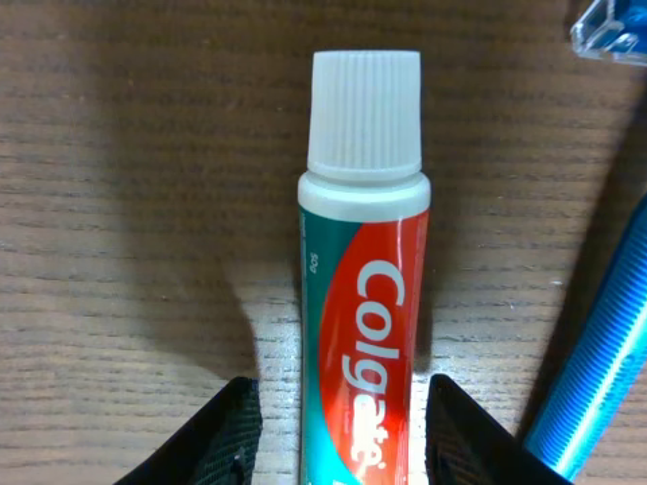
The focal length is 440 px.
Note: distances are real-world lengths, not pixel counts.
A straight line from the spot at pixel [49, 419] to the spot at pixel [395, 460] would be 0.08 metres long.
A straight line from the spot at pixel [494, 326] to the spot at pixel [627, 138] would be 0.05 metres long.
A straight line from the spot at pixel [33, 353] to the spot at pixel [419, 213] would be 0.09 metres long.
By my estimate, the spot at pixel [386, 305] is 0.07 metres from the camera.
